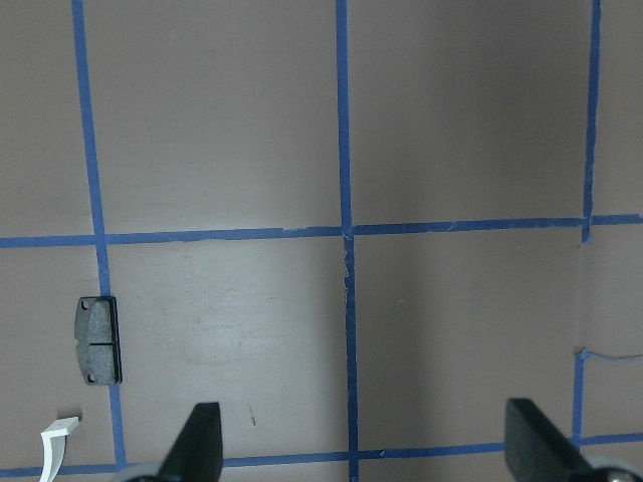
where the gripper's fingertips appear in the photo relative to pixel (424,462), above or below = above
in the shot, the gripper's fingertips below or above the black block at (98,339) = below
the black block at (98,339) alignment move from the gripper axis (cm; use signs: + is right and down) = [-23.5, 7.1]
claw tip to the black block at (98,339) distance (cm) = 37.8
